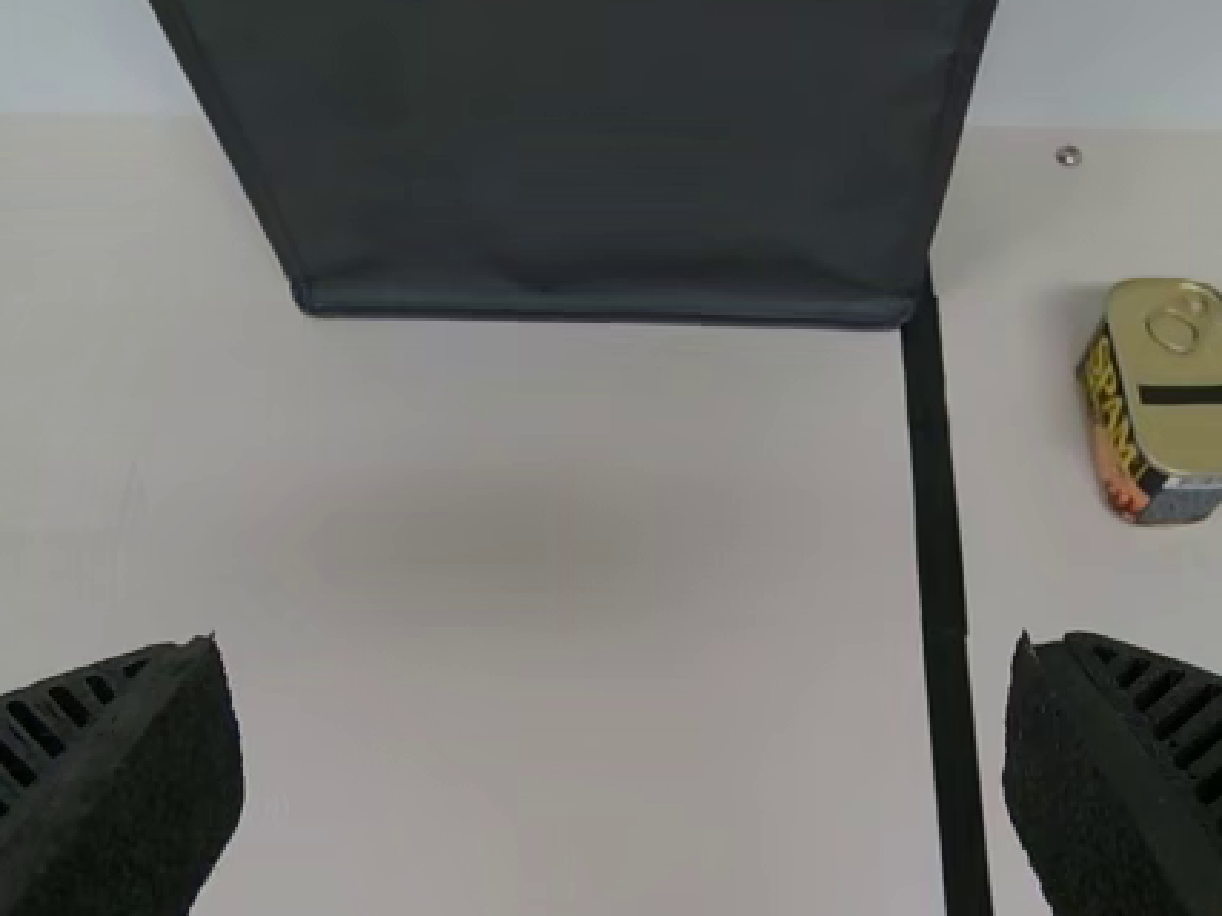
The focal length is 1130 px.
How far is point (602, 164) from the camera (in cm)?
46.1
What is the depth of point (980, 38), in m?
0.405
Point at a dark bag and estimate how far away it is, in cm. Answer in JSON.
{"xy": [487, 113], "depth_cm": 43.8}
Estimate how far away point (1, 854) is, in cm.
7.9
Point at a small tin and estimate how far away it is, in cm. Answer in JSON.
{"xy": [1169, 390], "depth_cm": 47.0}
